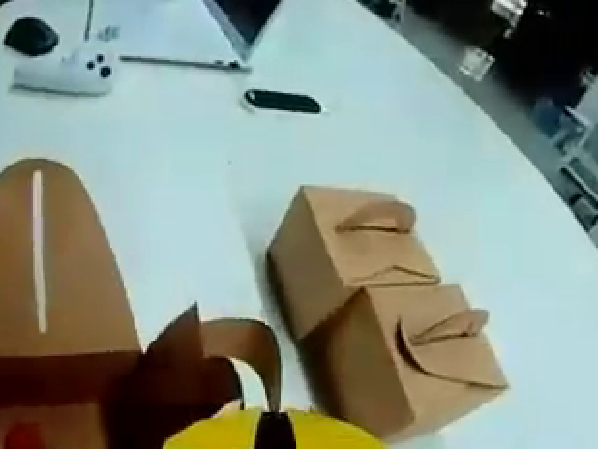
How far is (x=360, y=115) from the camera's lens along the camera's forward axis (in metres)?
0.663

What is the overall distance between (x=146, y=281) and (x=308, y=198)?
5.52 inches

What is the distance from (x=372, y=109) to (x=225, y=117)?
0.999ft

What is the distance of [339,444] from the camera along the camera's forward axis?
3.46 inches

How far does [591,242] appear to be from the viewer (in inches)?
28.97

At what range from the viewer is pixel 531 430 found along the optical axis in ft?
1.079

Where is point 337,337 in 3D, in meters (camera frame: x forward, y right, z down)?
(0.285, 0.028, 0.081)

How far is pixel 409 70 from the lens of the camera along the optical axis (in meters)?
1.011

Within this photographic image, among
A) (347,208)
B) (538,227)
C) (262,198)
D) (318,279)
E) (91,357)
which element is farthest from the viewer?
(538,227)

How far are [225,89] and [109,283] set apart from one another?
0.443 m

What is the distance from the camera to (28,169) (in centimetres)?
14.1

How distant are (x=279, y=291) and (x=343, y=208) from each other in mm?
89

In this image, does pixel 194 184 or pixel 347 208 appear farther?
pixel 194 184

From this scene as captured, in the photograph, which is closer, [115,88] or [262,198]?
[262,198]

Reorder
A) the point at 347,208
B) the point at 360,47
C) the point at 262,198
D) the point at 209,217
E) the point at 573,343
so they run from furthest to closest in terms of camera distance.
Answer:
the point at 360,47
the point at 573,343
the point at 262,198
the point at 209,217
the point at 347,208

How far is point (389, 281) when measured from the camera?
0.902ft

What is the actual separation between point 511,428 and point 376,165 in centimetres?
37.8

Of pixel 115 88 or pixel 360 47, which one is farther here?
pixel 360 47

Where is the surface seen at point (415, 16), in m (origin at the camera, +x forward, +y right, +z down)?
(4.805, 1.586, -2.760)

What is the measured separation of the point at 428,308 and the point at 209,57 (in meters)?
0.505

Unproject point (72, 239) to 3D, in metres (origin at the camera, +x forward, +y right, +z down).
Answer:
(0.156, -0.097, 0.007)

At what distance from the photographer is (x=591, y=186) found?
246.2 centimetres

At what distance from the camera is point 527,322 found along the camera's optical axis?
0.447m
